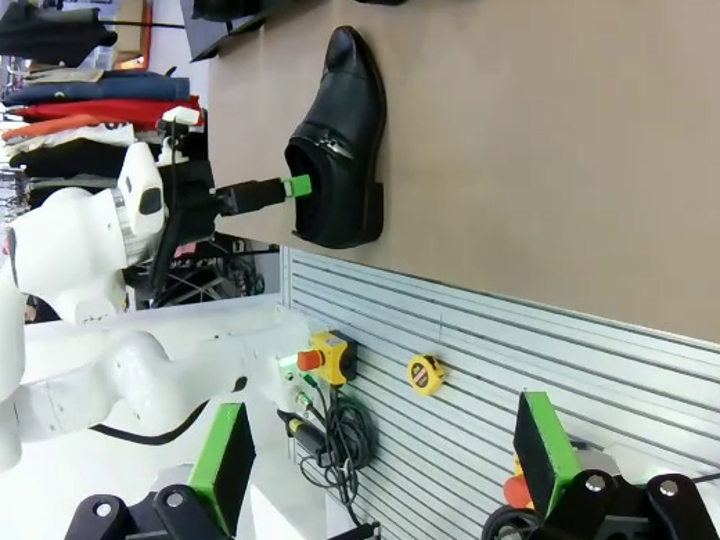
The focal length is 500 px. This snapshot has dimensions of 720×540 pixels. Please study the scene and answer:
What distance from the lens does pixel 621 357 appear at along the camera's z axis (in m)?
0.496

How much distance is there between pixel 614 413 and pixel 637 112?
1.128 ft

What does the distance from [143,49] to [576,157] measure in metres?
6.403

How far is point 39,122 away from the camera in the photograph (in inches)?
61.44

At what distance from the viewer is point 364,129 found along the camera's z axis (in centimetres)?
55.9

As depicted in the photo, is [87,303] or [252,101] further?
[252,101]

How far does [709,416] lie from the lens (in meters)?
0.408

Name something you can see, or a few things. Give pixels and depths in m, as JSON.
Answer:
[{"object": "low black block", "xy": [237, 4], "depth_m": 0.667}]

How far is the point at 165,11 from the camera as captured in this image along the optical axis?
4991 mm

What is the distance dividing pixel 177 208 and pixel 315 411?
597 millimetres

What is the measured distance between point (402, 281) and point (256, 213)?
0.296 meters

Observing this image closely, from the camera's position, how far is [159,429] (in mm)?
805

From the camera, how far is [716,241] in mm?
291

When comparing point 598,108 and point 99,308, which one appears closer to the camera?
point 598,108

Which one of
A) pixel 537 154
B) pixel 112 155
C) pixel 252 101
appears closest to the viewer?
pixel 537 154

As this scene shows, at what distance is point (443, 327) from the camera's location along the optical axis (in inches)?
28.84

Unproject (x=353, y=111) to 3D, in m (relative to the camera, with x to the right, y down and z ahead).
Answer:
(-0.008, -0.182, 0.558)

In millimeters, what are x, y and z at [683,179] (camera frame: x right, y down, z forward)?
(233, -65, 307)
